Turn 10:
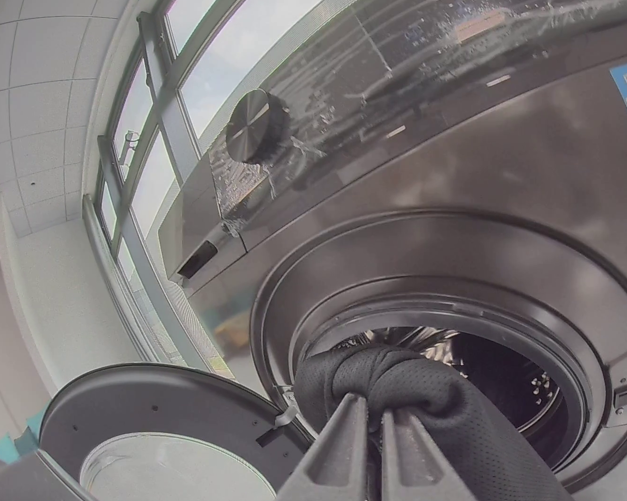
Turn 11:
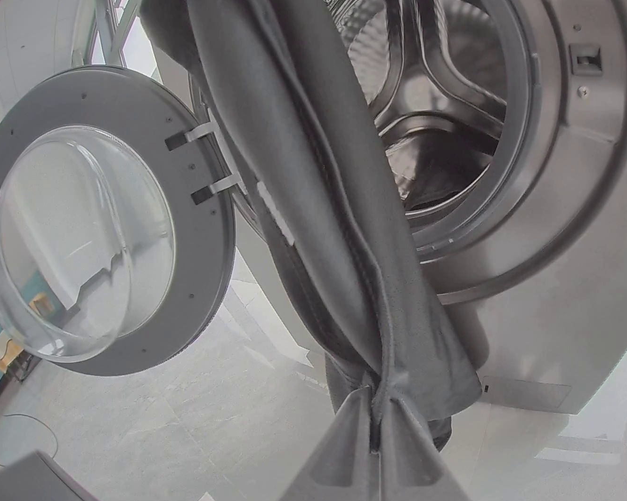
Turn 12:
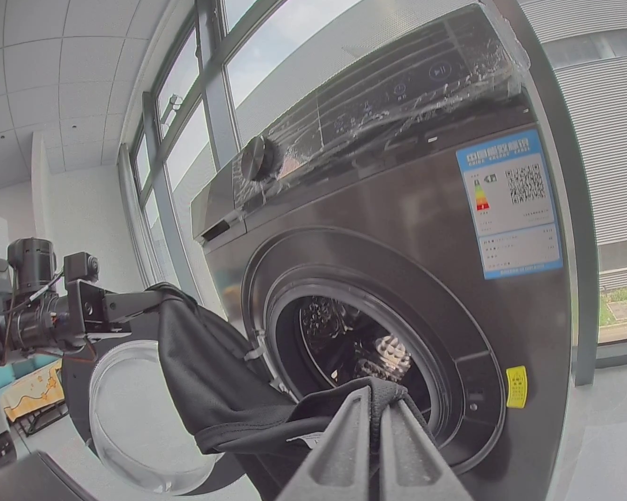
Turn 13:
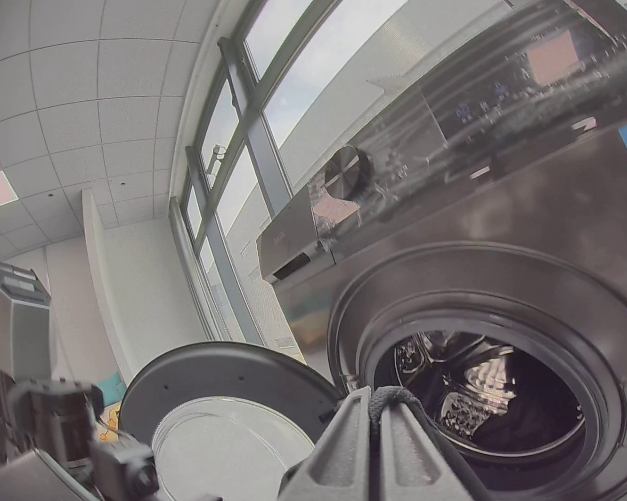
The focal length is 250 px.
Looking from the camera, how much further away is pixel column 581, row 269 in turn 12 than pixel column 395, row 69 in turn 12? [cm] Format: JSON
{"estimate_cm": 21.4}
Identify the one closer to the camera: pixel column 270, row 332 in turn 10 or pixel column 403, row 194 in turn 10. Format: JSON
{"estimate": "pixel column 403, row 194 in turn 10"}
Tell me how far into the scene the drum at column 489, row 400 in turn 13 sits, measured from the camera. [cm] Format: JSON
{"estimate_cm": 40.9}
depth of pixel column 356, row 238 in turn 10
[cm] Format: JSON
{"estimate_cm": 17.5}
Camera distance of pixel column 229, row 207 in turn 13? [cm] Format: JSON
{"estimate_cm": 244.0}
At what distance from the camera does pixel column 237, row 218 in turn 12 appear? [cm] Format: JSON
{"estimate_cm": 38.5}
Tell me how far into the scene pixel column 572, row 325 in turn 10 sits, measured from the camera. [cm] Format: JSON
{"estimate_cm": 10.3}
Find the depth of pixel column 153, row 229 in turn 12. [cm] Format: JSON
{"estimate_cm": 318.1}
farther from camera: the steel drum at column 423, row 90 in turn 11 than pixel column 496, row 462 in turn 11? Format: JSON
{"estimate": true}
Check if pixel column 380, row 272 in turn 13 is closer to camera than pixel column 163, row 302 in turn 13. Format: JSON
{"estimate": true}
